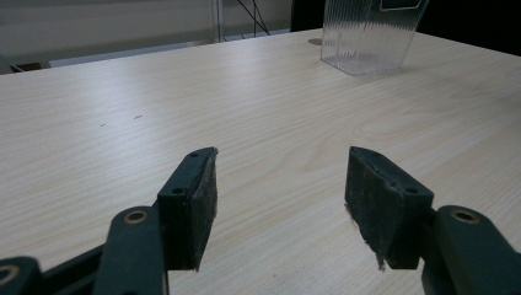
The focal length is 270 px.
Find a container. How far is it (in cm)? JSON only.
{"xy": [370, 26], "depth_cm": 32.8}
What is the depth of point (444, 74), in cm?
38.8
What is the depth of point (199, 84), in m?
0.333
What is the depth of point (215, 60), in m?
0.405
